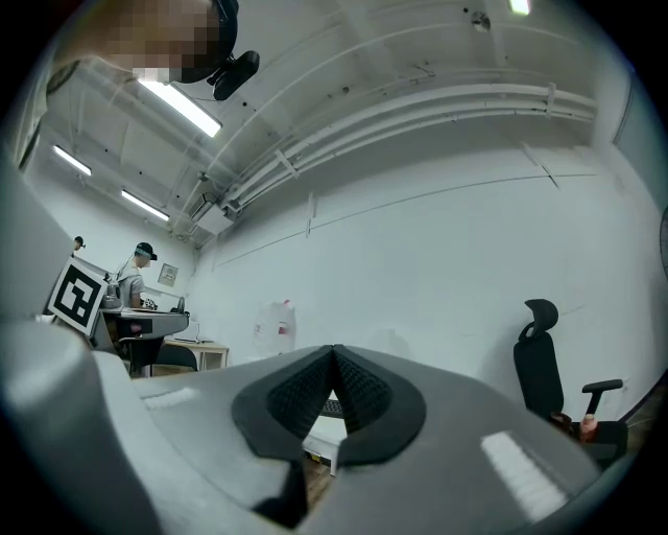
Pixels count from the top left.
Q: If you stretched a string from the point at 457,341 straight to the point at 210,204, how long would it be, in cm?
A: ~379.4 centimetres
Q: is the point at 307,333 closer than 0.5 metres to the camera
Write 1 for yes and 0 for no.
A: 0
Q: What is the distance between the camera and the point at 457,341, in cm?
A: 74.7 centimetres or so.
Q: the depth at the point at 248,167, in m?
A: The point at 248,167 sits about 2.165 metres away.
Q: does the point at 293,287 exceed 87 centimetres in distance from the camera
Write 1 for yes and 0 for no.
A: 1
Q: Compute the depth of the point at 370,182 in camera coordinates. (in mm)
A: That's 1616 millimetres.
